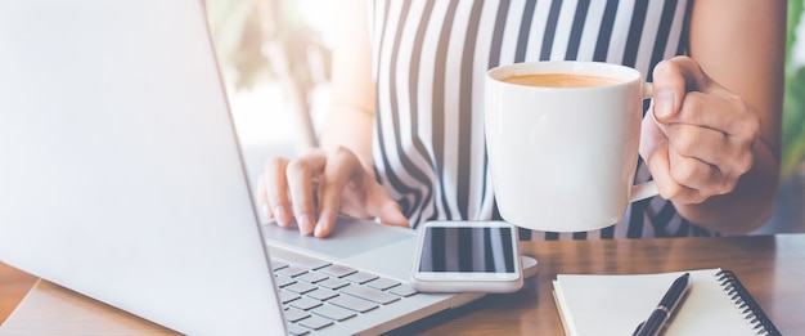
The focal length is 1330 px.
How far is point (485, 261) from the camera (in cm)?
84.2
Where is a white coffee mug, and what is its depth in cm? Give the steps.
Location: (565, 146)
Edge pixels: (562, 62), (567, 231)
Span in pixels = sqrt((567 - 562)^2 + (231 - 62)^2) = 169 px
True span ≈ 9.9 cm
Depth = focal length * true span / span in pixels = 1330 * 9.9 / 169 = 77.9 cm
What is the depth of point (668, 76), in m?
0.789
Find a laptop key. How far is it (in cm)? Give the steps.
Location: (370, 294)
Edge pixels: (341, 289), (399, 299)
Span in pixels = sqrt((399 - 341)^2 + (299 - 289)^2) = 59 px
True span ≈ 3.6 cm
Depth = focal length * true span / span in pixels = 1330 * 3.6 / 59 = 81.2 cm
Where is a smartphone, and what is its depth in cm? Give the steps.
Location: (467, 258)
Edge pixels: (414, 258), (520, 258)
Span in pixels = 520 - 414 = 106 px
True span ≈ 6.7 cm
Depth = focal length * true span / span in pixels = 1330 * 6.7 / 106 = 84.1 cm
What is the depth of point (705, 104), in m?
0.790
